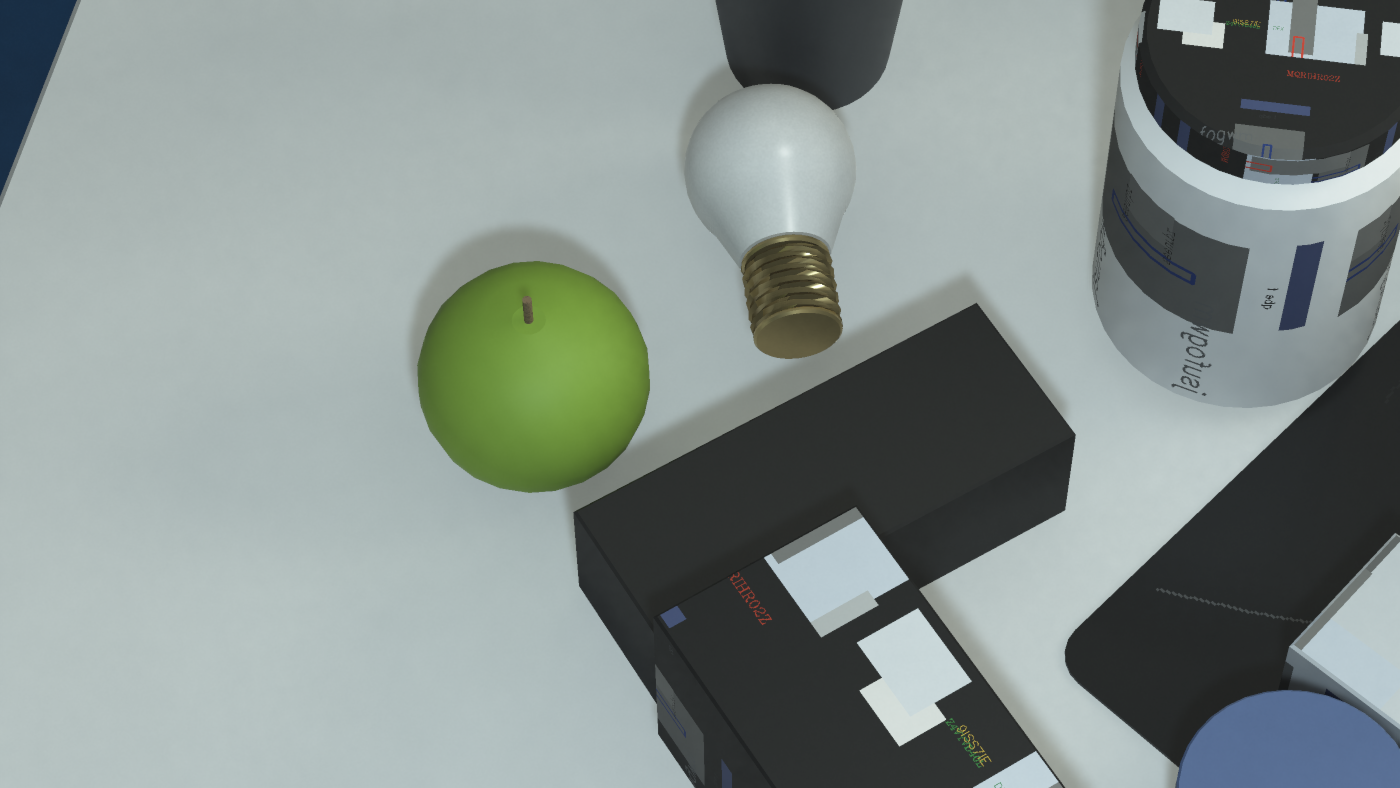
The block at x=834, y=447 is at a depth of 104.2 centimeters.
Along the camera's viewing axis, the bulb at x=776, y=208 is 108.5 centimeters out.
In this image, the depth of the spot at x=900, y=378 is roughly 105.3 centimeters.
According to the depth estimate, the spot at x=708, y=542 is 102.8 centimeters from the camera.
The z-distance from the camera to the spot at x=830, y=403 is 104.9 centimeters.
